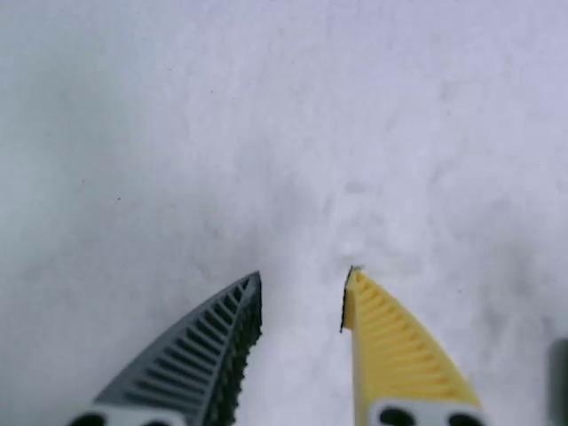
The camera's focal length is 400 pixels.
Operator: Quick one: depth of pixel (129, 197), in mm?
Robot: 171 mm or so.
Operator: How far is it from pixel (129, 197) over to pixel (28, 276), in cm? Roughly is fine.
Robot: Roughly 5 cm.
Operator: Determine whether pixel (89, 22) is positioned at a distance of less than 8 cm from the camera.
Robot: no
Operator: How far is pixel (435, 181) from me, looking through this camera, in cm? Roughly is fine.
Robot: That's 16 cm.
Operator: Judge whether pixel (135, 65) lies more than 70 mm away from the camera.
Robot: yes
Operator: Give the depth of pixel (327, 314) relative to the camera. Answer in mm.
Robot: 161 mm from the camera.
